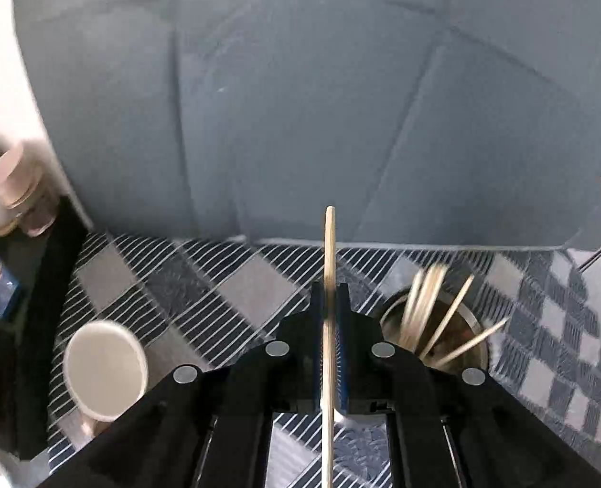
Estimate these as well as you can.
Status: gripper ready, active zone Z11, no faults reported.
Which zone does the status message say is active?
Zone Z11

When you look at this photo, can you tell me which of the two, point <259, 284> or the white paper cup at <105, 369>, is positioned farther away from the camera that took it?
point <259, 284>

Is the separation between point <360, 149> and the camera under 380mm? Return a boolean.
true

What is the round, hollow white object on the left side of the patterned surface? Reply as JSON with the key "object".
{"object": "cup"}

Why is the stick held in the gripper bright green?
The stick in the gripper isn't green; it is a pale wood colour.

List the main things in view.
Gripper, wooden sticks, metal cup, white cup, patterned cloth, grey backdrop, small jar

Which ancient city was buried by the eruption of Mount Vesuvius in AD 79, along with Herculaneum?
Pompeii was buried by the eruption along with Herculaneum.

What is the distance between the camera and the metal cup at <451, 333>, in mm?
about 221mm

